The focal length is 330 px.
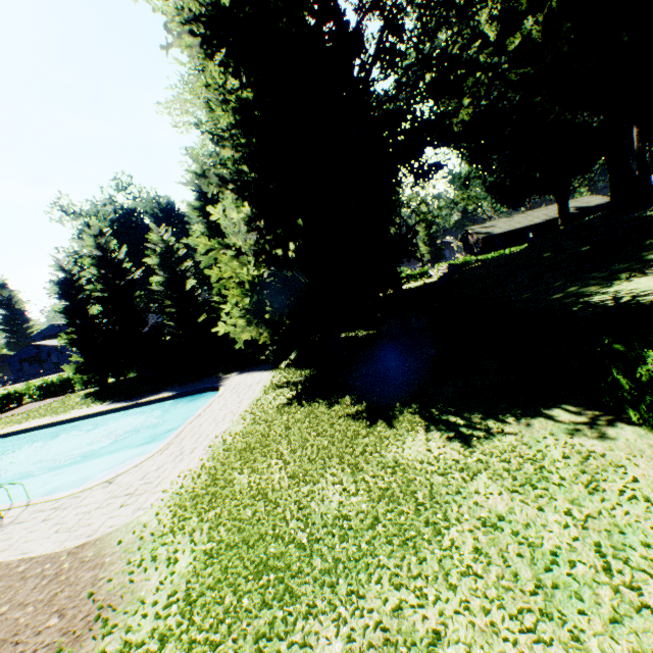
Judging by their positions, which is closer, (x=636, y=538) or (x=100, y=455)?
(x=636, y=538)

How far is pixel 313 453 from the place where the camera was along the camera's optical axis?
8.95m

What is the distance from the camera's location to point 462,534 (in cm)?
536

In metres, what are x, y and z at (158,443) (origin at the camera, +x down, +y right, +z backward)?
(6.79, -9.75, -18.97)

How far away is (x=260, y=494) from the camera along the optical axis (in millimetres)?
7793

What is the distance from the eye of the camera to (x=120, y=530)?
311 inches

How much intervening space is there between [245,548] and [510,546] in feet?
15.2

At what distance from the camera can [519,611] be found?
4.04m

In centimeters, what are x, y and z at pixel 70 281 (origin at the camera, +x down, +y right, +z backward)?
(-394, -2218, -2833)

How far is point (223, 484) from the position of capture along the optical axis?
8594 mm

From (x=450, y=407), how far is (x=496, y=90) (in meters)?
32.2

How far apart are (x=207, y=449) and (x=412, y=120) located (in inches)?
1534

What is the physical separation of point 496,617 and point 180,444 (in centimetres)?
1113

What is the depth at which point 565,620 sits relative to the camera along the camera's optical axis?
3818mm

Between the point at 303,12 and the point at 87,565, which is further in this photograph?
the point at 303,12

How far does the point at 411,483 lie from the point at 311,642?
3.31 m

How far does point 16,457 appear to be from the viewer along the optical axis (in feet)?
73.3

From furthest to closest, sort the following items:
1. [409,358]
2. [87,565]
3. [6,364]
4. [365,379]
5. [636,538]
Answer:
[6,364], [409,358], [365,379], [87,565], [636,538]

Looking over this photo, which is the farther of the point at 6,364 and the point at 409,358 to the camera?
the point at 6,364

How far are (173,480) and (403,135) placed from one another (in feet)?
128

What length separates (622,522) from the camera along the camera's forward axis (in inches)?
191

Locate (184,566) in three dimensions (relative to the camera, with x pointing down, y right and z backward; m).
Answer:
(4.58, -2.71, -6.22)

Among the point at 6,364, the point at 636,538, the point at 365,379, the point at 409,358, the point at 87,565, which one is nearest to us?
the point at 636,538
